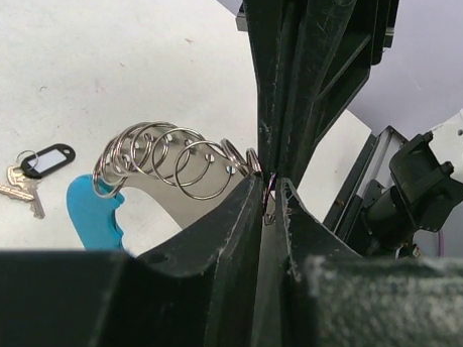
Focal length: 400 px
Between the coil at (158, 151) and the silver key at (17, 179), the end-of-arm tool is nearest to the coil.
